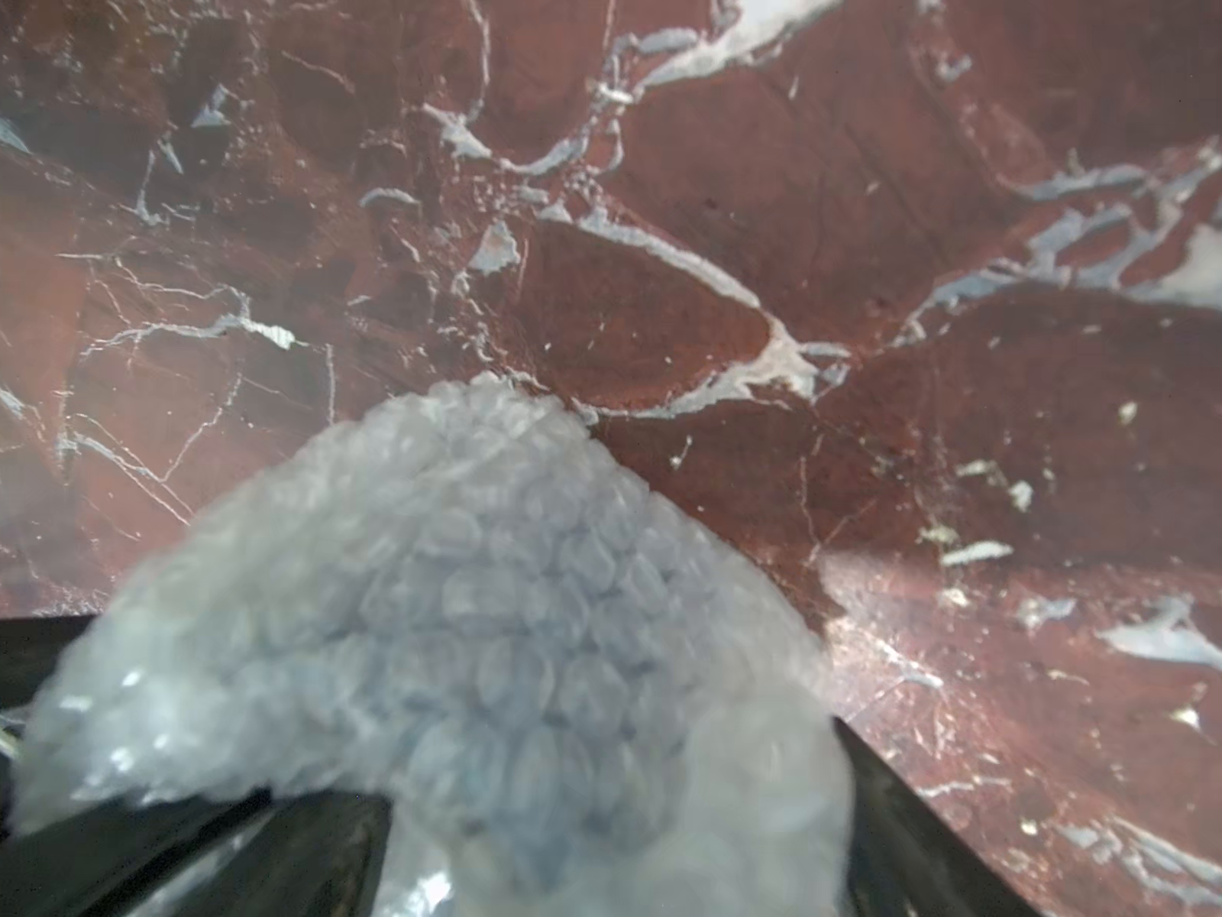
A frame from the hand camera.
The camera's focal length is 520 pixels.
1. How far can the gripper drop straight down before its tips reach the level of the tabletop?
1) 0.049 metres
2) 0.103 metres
1)
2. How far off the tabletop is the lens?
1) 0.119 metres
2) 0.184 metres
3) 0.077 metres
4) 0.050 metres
1)
